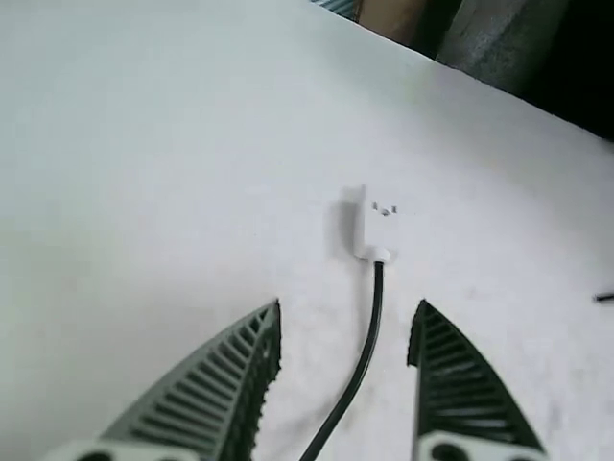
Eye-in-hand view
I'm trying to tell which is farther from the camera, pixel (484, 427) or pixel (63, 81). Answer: Pixel (63, 81).
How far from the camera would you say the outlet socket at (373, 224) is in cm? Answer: Around 24.3 centimeters.
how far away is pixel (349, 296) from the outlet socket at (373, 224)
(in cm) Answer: Around 4.5 centimeters.
